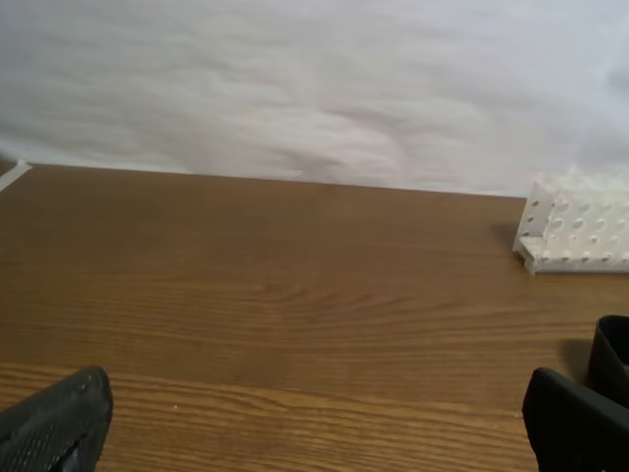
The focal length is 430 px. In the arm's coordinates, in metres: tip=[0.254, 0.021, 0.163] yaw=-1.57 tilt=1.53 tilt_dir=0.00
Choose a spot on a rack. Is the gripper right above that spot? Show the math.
Rack: pixel (616, 226)
Where the gripper would land: below the image
Gap right in the image: about 0.286 m
Gap up in the image: about 0.328 m
Image right, in the arm's axes = (cos(yaw), sin(yaw)) = (cos(-1.57), sin(-1.57)) = (0.001, -1.000)
Image up, in the arm's axes = (-sin(yaw), cos(yaw)) = (1.000, 0.001)
Move = gap right * image right + gap up * image up = 0.286 * (0.001, -1.000) + 0.328 * (1.000, 0.001) = (0.328, -0.286) m
Target = tip + move = (0.254, 0.021) + (0.328, -0.286) = (0.582, -0.265) m
Distance to move = sqrt(0.328^2 + (-0.286)^2) = 0.435 m
Lined up (within 0.02 m)? 0.435 >= 0.02, so no
